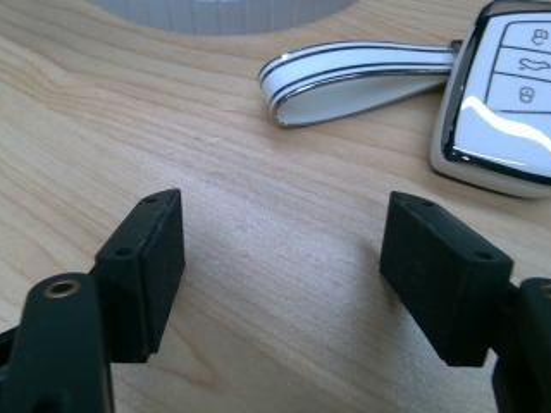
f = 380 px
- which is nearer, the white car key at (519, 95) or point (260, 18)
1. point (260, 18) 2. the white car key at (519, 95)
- 2.
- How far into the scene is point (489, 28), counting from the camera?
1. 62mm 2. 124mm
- 2.
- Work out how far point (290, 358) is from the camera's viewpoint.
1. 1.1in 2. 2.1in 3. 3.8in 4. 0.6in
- 3.
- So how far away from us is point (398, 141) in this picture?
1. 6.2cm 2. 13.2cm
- 2.
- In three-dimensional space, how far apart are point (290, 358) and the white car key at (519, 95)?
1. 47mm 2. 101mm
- 2.
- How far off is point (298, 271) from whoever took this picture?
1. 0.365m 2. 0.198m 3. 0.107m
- 3.
